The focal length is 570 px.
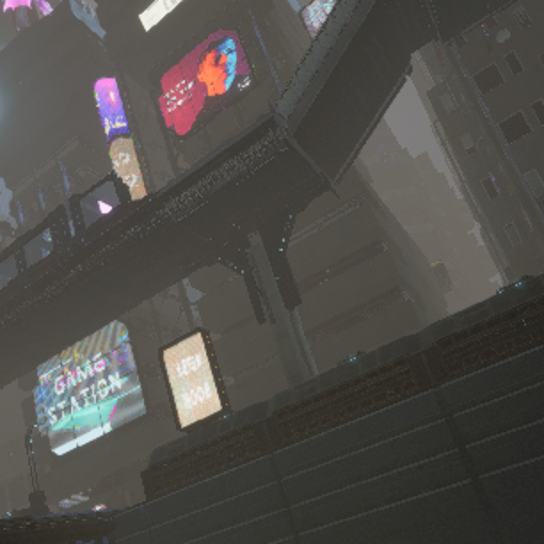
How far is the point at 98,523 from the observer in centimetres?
2020

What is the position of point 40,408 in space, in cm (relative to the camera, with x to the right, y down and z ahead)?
(-1699, 996, 3974)

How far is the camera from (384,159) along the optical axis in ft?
279

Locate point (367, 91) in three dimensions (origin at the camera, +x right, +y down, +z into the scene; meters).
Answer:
(3.89, -7.23, 25.73)

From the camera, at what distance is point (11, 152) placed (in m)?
49.5

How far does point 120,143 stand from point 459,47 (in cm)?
3077

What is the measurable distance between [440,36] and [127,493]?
1168 inches

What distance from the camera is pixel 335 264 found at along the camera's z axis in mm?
33420

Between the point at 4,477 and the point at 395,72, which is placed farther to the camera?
the point at 4,477

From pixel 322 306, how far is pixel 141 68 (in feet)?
88.7

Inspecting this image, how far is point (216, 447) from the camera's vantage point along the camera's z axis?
2044 centimetres

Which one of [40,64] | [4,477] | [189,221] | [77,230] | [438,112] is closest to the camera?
[189,221]

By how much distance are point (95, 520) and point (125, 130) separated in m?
39.0

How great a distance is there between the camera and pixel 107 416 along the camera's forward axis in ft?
119

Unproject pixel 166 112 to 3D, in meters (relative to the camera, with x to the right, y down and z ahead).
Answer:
(-6.96, -9.94, 39.19)

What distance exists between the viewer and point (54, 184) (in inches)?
1871

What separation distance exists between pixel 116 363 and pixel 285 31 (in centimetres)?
2621

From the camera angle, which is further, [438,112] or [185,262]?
[438,112]

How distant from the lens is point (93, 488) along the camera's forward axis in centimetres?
3731

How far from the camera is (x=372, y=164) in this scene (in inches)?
3313

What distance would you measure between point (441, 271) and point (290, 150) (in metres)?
27.0

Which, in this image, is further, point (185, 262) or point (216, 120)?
point (216, 120)

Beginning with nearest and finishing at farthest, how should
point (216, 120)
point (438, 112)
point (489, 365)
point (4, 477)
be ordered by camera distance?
point (489, 365), point (438, 112), point (216, 120), point (4, 477)
